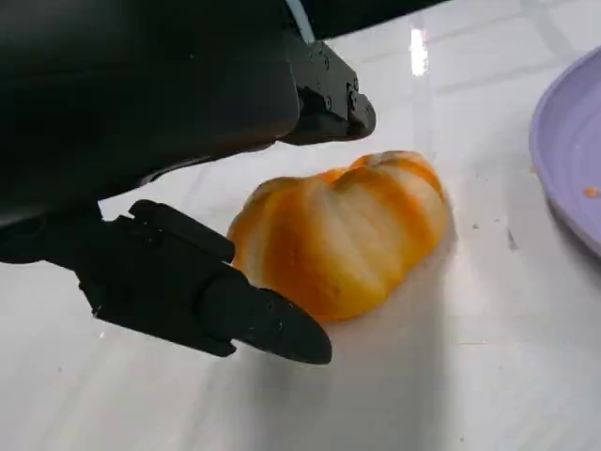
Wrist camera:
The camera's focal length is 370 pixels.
If you measured from the camera, would the point at (213,216) or the point at (510,341) be closer? Use a full sentence.
Of the point at (213,216) and the point at (510,341), the shallower in depth is the point at (510,341).
Give the 3D distance separating the bread at (346,231) and the point at (510,341). Give it in inches. Use a full sentence.
The distance of the bread at (346,231) from the point at (510,341) is about 2.8 inches.
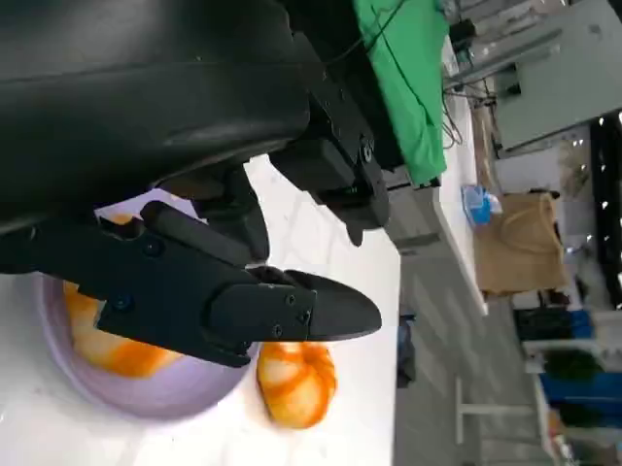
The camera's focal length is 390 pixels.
If you measured from the camera, would the point at (600,218) or the plate at (166,393) be closer? Use a full sentence.
Of the point at (600,218) and the plate at (166,393), the shallower in depth is the plate at (166,393).
Give the 3D distance separating the plate at (166,393) and the point at (310,29). Give it in inches. Use a full sentence.
The distance of the plate at (166,393) from the point at (310,29) is about 22.8 inches.
